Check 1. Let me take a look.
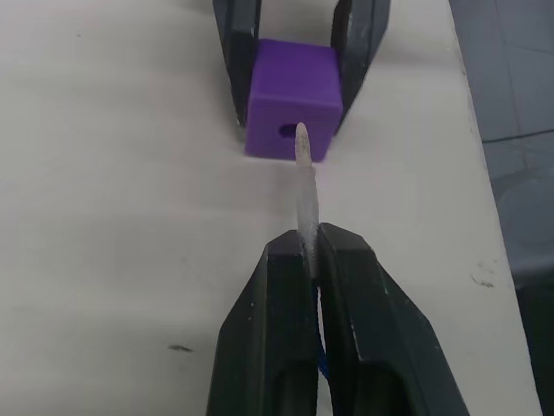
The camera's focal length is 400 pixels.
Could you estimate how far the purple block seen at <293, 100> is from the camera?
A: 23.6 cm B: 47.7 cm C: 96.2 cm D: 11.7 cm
D
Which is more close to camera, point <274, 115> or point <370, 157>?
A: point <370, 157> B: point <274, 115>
B
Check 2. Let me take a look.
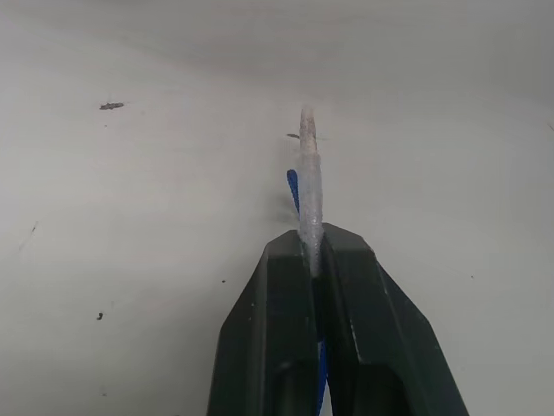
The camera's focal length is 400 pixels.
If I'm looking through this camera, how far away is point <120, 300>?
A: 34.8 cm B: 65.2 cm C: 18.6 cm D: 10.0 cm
D
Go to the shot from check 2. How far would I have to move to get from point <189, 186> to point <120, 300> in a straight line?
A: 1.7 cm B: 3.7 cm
B
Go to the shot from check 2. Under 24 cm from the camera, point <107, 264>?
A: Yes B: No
A
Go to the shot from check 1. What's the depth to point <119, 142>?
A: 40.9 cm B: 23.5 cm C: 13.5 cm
C
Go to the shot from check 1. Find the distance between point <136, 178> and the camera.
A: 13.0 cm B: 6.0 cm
A
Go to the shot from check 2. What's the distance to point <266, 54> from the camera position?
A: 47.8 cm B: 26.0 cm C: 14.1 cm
C
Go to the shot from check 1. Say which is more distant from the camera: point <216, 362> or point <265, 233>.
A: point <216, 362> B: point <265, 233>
B
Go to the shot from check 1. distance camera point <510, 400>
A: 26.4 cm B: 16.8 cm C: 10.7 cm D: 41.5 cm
C
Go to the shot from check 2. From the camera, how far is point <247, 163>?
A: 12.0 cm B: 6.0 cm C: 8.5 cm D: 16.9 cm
A
